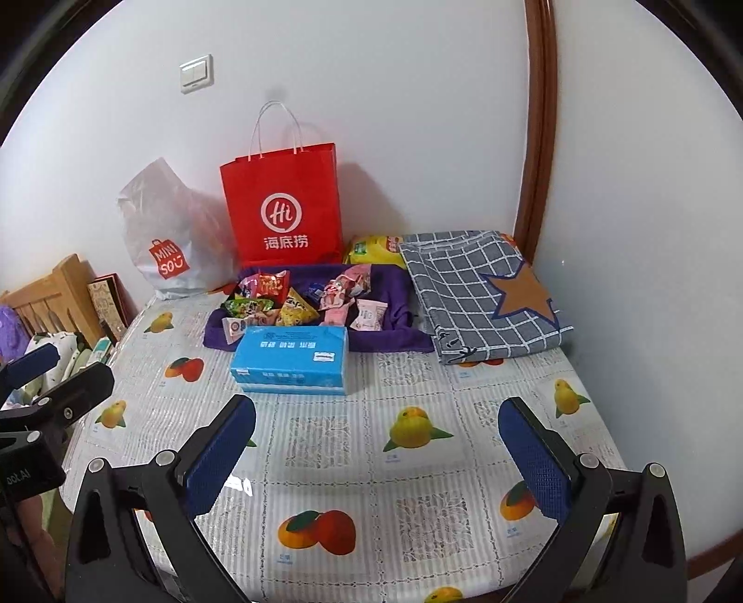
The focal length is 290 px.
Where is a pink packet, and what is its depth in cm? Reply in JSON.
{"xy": [372, 311], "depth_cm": 48.2}
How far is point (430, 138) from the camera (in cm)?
54.6
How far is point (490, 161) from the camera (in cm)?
57.9
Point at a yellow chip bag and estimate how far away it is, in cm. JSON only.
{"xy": [295, 312], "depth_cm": 44.3}
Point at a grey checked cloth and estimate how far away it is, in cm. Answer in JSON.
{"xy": [447, 265], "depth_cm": 58.1}
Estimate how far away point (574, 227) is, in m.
0.495
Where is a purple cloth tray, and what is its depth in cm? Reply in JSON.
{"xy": [390, 281], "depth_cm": 54.9}
